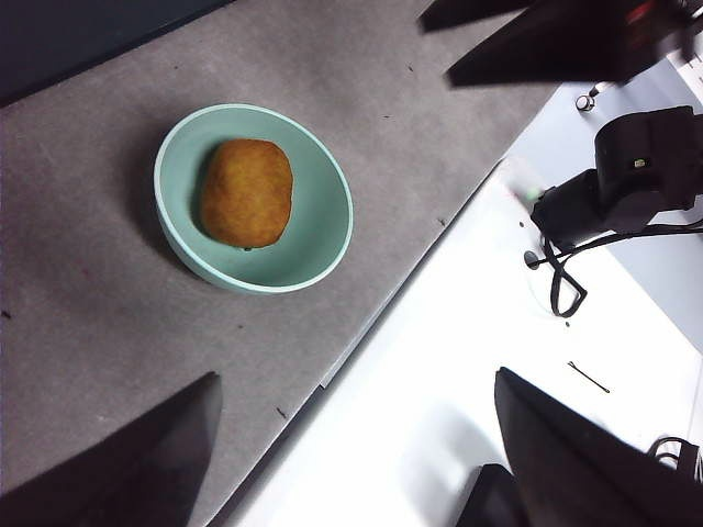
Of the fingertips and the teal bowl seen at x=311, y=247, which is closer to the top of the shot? the teal bowl seen at x=311, y=247
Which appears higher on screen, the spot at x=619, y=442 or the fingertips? the fingertips
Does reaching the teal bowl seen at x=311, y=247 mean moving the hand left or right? left
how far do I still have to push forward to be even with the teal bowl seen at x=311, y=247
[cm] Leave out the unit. 21.0
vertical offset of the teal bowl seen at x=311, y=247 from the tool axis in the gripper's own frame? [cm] down by 3.5
